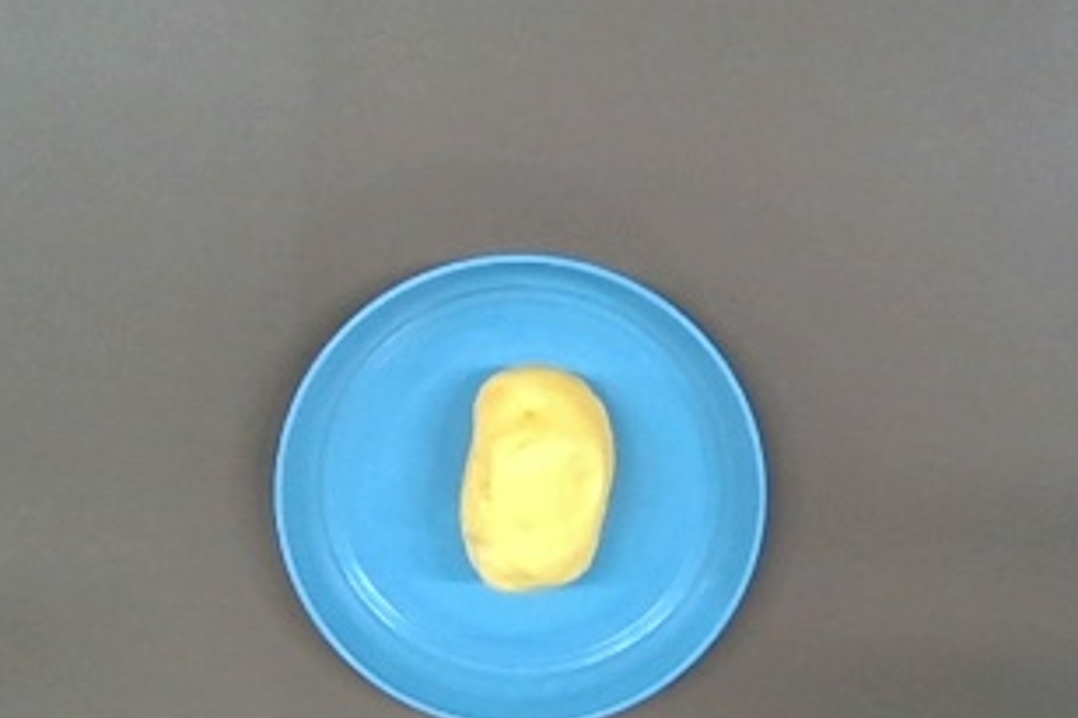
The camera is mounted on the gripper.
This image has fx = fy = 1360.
Q1. Would it be wrong to call the plate near (372, 450) the smaller one compared with the potato?
A1. Yes

Q2. If the ratio of the length of the plate near (372, 450) to the length of the potato were reported as greater than 1, would that be an error?
A2. No

